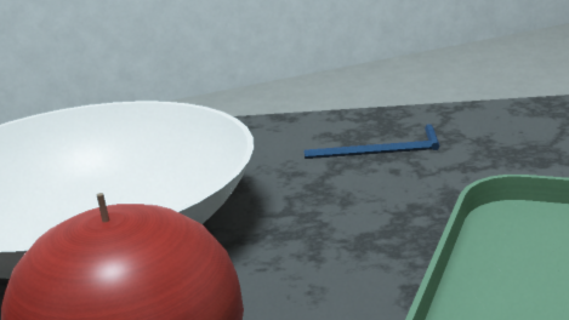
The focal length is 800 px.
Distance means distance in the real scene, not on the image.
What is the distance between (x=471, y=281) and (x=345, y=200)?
111 millimetres

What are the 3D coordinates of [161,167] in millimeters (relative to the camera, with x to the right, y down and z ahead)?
(-72, 5, 483)

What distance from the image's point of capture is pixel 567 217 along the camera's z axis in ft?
1.29

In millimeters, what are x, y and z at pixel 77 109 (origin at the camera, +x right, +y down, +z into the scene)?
(-125, -30, 501)

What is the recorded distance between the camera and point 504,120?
52.9 cm

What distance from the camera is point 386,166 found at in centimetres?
48.0

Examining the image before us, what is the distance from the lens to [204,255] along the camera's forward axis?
278mm

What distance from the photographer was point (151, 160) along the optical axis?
488 mm

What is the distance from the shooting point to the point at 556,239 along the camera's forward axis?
37.6 cm

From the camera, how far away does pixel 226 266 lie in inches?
11.29

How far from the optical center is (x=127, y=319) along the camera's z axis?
0.26 metres
